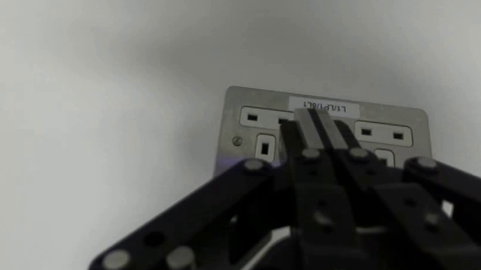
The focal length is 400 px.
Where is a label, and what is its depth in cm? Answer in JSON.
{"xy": [344, 109], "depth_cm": 28.9}
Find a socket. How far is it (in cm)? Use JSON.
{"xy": [258, 108], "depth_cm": 28.9}
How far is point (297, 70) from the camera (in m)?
0.307
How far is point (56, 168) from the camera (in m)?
0.268
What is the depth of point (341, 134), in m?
0.147
